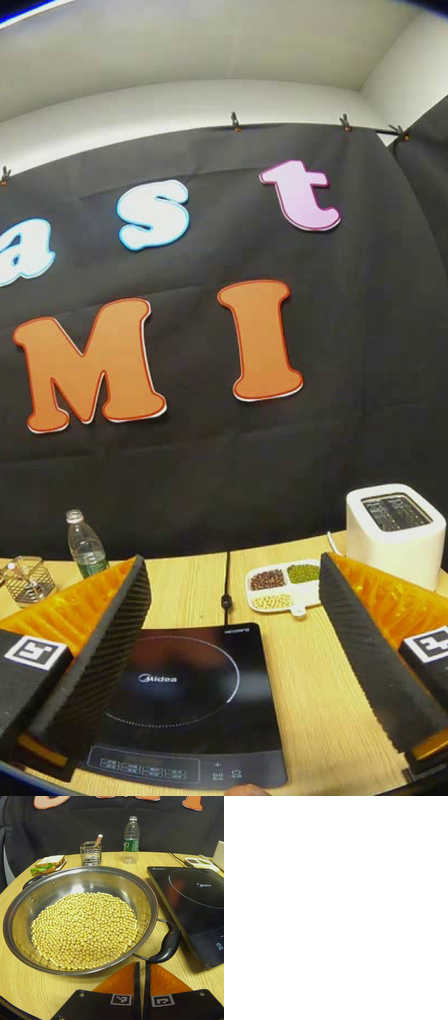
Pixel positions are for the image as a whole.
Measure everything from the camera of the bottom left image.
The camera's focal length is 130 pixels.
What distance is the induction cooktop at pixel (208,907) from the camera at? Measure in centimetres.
21.4 centimeters
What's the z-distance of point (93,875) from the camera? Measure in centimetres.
31.2 centimeters
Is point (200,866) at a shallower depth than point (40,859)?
yep
